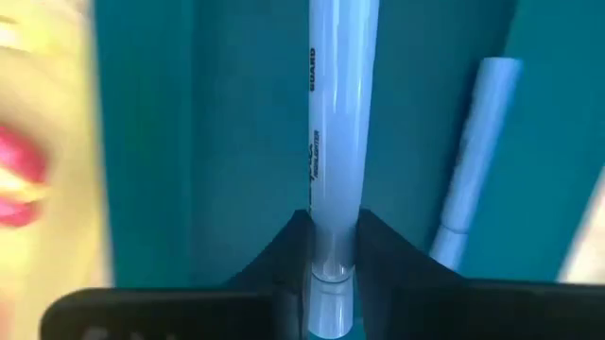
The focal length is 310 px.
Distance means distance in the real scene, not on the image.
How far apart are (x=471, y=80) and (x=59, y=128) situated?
23.6cm

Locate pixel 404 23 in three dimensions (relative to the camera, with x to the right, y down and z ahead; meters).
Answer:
(0.055, -0.078, 0.160)

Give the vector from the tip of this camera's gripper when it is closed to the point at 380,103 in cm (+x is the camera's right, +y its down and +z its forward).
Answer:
(3.5, -5.7, 6.3)

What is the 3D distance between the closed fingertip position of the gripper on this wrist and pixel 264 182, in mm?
84

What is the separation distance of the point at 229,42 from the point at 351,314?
143 millimetres

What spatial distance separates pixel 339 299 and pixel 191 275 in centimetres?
13.8

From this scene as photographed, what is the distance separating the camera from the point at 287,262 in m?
0.068

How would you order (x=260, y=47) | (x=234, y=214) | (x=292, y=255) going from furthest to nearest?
(x=234, y=214) → (x=260, y=47) → (x=292, y=255)

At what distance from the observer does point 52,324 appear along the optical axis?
0.036m

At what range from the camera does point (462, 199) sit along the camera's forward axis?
172 mm

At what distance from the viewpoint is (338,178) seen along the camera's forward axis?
0.289 feet

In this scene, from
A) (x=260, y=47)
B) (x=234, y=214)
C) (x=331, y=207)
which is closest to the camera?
(x=331, y=207)

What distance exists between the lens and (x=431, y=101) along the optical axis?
0.172m

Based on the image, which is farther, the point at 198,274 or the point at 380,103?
the point at 198,274

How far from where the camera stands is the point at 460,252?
0.184 meters

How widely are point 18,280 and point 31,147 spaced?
10.0cm

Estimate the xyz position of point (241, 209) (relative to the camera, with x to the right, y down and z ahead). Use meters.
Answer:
(-0.036, 0.023, 0.191)

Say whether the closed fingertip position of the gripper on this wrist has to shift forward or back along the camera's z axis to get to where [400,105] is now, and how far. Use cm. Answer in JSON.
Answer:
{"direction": "forward", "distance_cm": 6.3}

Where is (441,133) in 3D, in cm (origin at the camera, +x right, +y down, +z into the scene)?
(8.2, -2.2, 17.7)

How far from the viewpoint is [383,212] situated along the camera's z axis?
19.0cm

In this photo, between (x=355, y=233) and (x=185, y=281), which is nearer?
(x=355, y=233)

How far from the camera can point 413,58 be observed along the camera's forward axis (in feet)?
0.541

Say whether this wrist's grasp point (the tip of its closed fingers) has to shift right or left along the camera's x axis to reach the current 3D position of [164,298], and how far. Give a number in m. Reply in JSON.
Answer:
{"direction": "left", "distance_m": 0.026}

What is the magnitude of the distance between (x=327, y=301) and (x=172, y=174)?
4.75 inches

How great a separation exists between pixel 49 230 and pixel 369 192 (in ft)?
0.674

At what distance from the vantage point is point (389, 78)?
168 millimetres

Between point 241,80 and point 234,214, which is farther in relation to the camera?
point 234,214
